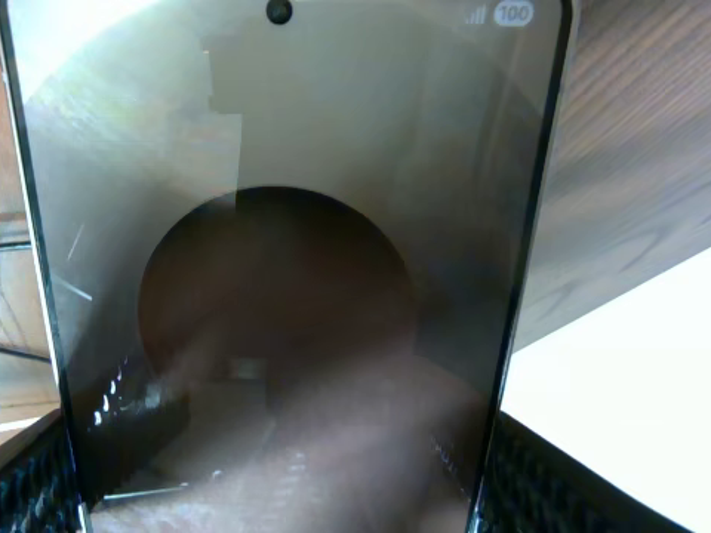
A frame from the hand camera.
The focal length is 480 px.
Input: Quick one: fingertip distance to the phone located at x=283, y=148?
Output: 5.6 cm
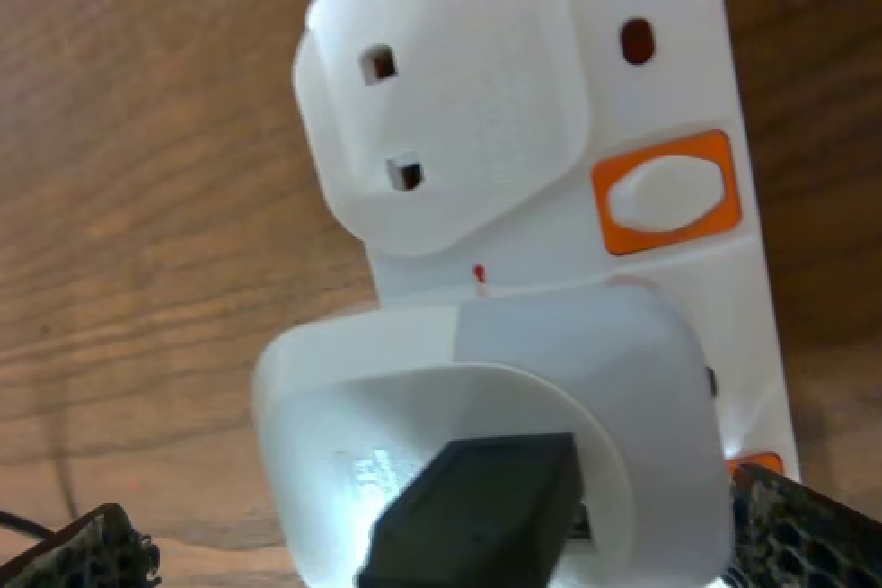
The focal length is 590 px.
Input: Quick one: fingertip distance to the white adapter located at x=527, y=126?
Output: 6.8 cm
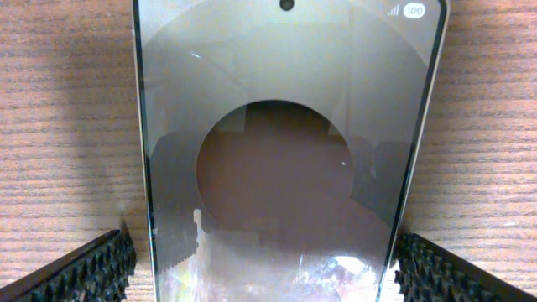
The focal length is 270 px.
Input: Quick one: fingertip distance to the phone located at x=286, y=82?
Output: 5.6 cm
